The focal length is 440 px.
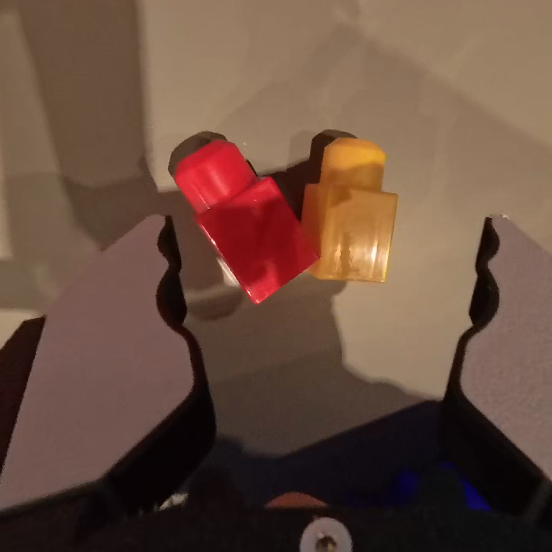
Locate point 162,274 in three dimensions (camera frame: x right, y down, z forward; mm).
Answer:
(-24, -1, 101)

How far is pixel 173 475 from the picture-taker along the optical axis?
0.246 feet

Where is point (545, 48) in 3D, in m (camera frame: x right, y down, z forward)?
(0.150, -0.127, 0.215)

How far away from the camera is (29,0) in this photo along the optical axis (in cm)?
15.8

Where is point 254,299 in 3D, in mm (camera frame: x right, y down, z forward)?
(-7, 7, 169)

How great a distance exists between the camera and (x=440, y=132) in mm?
209

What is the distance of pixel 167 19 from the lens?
6.65 inches

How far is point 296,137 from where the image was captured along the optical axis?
0.192m

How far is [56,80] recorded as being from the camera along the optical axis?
16.5cm

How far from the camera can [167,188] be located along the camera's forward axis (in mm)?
183

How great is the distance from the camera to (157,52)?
171mm

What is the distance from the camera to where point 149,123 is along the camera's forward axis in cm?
17.6

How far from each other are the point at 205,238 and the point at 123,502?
0.437ft
